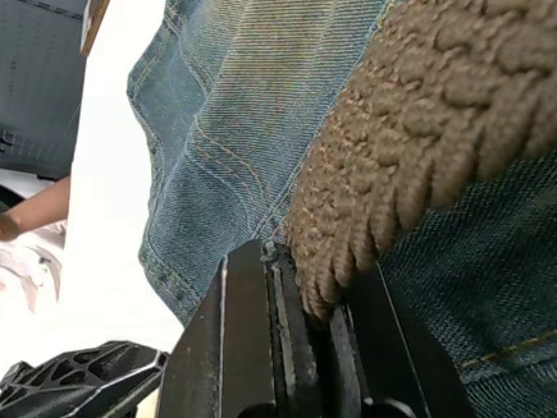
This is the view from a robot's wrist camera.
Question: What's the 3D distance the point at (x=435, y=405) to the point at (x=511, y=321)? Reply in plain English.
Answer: roughly 4.1 cm

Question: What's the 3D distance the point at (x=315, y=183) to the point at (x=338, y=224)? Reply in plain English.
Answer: roughly 1.3 cm

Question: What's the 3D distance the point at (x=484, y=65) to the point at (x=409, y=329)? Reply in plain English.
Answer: roughly 3.4 cm

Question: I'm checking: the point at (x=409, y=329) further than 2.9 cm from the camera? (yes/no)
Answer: yes

